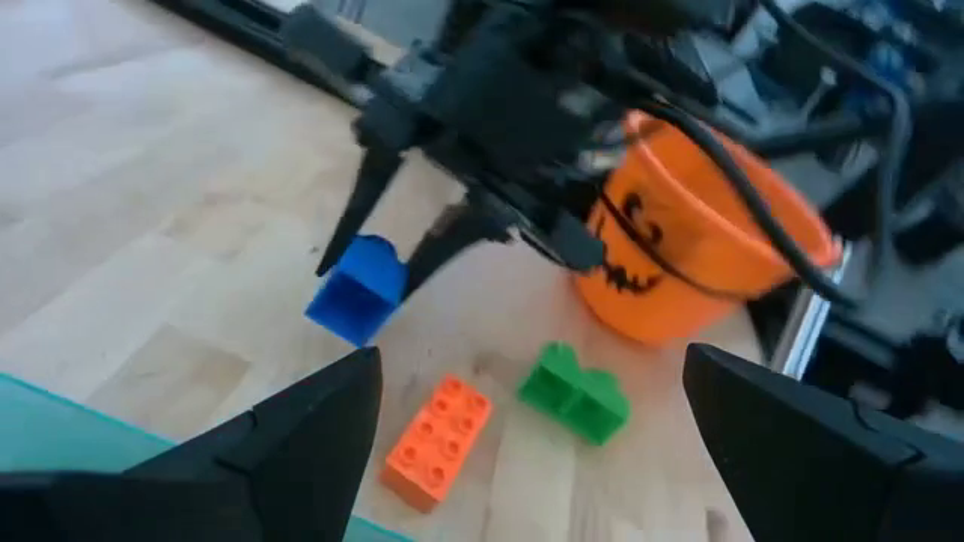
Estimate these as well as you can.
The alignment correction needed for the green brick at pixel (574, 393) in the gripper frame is 0.04 m to the right and 0.11 m down.
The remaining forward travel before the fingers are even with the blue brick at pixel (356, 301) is 0.11 m.
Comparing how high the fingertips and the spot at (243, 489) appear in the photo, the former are higher.
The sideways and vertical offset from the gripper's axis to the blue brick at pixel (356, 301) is 0.07 m to the left and 0.03 m down.
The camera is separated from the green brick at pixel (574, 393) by 0.29 m.
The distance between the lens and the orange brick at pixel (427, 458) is 0.23 m.
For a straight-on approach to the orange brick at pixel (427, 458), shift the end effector 0.04 m to the left and 0.11 m down.
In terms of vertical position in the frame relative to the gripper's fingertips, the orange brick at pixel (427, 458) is further down.
